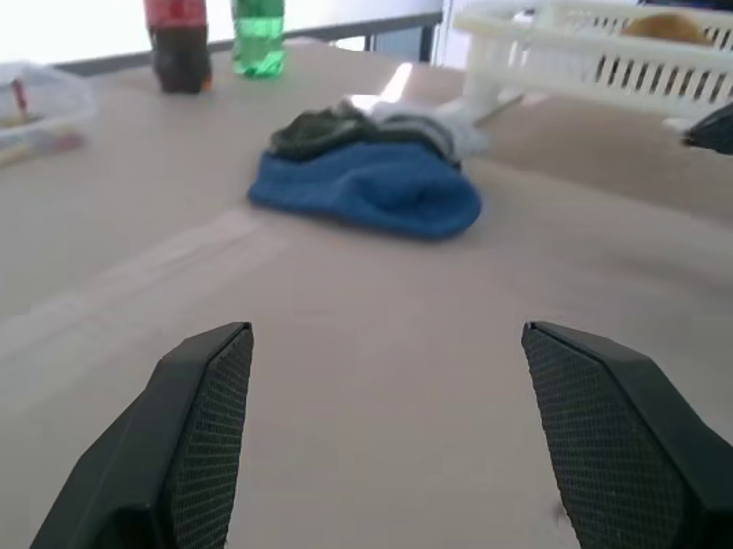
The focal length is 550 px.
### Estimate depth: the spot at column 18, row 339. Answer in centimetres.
about 23.0 cm

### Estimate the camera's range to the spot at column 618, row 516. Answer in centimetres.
about 7.1 cm

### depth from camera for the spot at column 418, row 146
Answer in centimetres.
about 36.0 cm

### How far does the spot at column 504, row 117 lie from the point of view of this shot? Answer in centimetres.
about 55.7 cm

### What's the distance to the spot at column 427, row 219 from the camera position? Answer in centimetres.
about 33.1 cm

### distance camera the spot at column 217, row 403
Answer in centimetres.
about 7.7 cm

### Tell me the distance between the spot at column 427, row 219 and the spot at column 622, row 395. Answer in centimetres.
about 26.4 cm

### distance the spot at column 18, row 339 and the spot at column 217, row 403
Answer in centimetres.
about 20.2 cm

